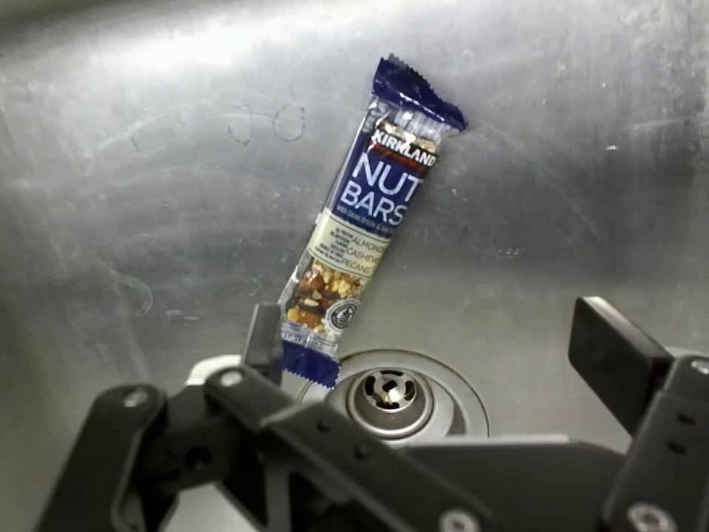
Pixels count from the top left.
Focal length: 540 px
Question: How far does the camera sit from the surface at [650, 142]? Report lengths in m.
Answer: 0.251 m

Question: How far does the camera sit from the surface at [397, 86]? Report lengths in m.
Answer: 0.235 m

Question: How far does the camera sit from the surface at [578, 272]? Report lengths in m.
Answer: 0.276 m

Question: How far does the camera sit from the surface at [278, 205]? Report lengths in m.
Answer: 0.270 m

